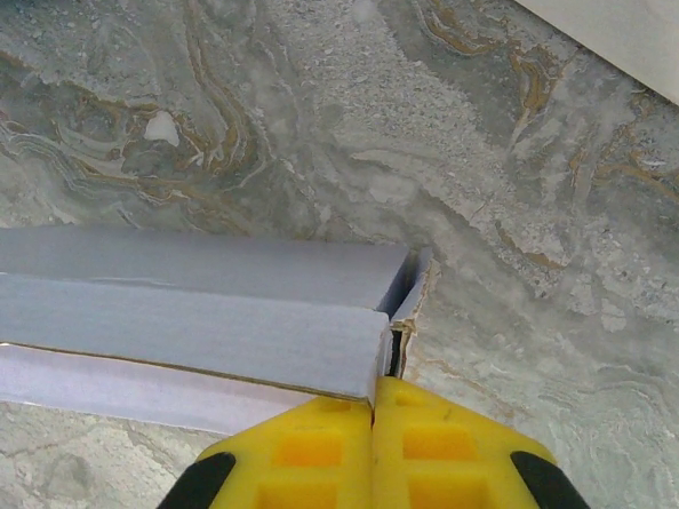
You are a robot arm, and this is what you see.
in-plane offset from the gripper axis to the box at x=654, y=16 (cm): 13 right; 8 up
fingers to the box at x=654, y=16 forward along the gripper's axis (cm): 16
